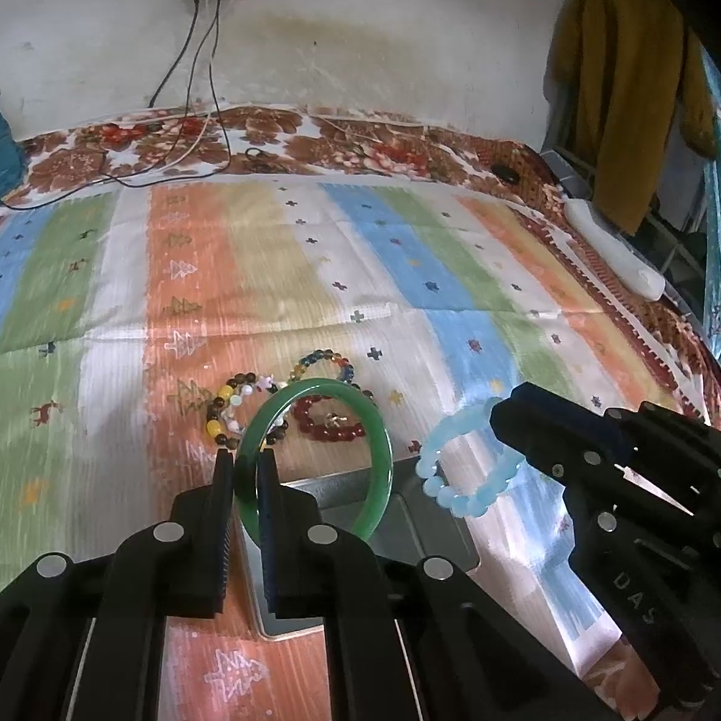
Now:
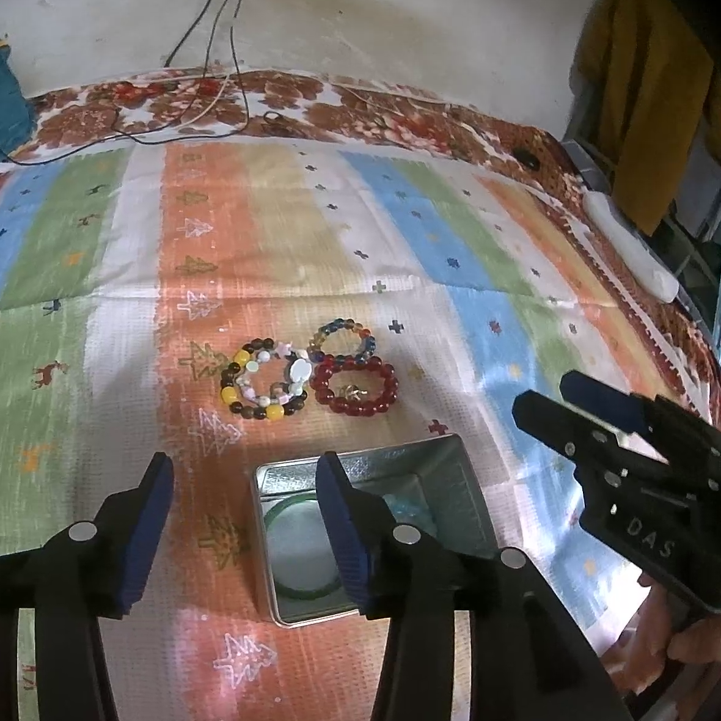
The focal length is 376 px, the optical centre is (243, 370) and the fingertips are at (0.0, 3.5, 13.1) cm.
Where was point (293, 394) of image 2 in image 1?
[275, 424]
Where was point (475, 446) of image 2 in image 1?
[456, 463]
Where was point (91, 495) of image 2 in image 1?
[88, 527]
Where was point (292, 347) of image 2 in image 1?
[273, 380]
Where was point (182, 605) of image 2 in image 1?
[174, 624]
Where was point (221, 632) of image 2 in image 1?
[212, 648]
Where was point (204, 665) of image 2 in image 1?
[196, 679]
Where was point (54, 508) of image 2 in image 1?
[53, 539]
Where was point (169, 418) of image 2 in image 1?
[158, 451]
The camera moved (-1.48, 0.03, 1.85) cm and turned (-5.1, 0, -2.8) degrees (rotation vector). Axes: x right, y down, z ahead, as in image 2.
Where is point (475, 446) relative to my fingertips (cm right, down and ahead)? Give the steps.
In image 1: (456, 463)
Lens distortion: too large to triangulate
Depth by eye ≈ 27.5 cm
Right of the camera ≈ 20.0 cm
Down from the camera ≈ 6.5 cm
From the fingertips = (right, down, depth) - fingertips = (20.0, 6.5, 27.5) - (0.0, 3.5, 13.1) = (20.0, 3.0, 14.4) cm
Between the fingers? no
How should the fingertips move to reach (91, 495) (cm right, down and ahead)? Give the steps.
In image 1: (88, 527)
Lens distortion: too large to triangulate
Depth by eye ≈ 23.7 cm
Right of the camera ≈ -10.6 cm
Down from the camera ≈ 8.7 cm
From the fingertips = (right, down, depth) - fingertips = (-10.6, 8.7, 23.7) - (0.0, 3.5, 13.1) = (-10.6, 5.2, 10.6) cm
Between the fingers? no
